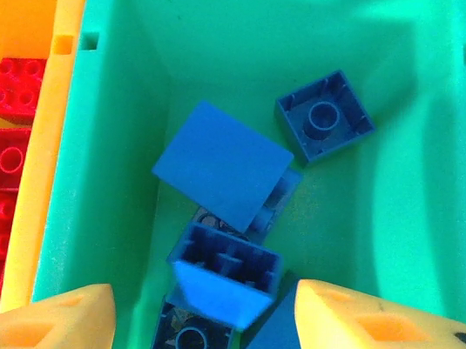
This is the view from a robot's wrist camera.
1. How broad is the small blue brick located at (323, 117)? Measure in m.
0.034 meters
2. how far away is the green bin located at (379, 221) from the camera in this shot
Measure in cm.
13.0 centimeters
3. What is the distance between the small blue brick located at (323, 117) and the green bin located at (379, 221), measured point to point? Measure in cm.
5.1 centimeters
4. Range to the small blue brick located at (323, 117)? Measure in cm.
15.3 centimeters
